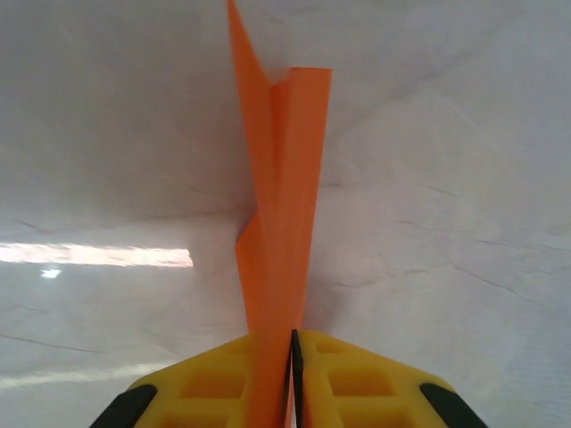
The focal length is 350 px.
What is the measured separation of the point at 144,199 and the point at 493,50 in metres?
0.136

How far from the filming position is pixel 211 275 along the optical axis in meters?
0.129

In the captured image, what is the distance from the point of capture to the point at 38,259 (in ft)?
0.348

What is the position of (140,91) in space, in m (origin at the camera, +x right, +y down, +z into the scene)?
(-0.039, -0.034, 0.097)

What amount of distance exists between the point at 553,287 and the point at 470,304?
0.069 m

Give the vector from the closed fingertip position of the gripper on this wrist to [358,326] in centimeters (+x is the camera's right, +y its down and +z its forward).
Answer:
(3.6, 1.9, 7.7)

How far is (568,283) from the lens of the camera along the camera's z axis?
22.1cm

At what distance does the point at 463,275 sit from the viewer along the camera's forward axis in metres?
0.181

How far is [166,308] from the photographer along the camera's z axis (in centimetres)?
12.9

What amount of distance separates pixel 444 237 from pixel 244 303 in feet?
0.320

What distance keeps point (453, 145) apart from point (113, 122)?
125 mm

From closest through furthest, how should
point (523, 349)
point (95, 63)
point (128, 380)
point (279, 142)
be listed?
point (95, 63), point (279, 142), point (128, 380), point (523, 349)

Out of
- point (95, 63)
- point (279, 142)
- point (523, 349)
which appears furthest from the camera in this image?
point (523, 349)

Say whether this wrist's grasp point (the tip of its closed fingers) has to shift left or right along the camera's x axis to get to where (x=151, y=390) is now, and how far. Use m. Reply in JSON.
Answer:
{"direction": "left", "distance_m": 0.024}

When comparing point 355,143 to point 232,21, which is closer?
point 232,21

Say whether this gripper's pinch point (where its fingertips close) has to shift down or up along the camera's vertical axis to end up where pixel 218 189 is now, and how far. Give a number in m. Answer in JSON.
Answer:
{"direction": "up", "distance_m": 0.044}

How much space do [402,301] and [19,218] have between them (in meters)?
0.160

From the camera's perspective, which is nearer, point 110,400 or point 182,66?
point 182,66

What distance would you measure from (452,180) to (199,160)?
107 mm

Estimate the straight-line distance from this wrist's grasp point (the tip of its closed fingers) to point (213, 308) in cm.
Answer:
5.1

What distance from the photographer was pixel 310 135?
0.114 metres

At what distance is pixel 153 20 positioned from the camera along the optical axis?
9.1 centimetres

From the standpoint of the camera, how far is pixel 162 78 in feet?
0.318

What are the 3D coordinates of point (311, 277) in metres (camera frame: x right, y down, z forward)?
(0.013, 0.026, 0.146)

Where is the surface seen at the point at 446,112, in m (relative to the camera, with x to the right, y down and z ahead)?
(0.064, -0.040, 0.134)

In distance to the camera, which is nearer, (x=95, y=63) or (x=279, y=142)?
(x=95, y=63)

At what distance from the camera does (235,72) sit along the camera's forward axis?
0.103m
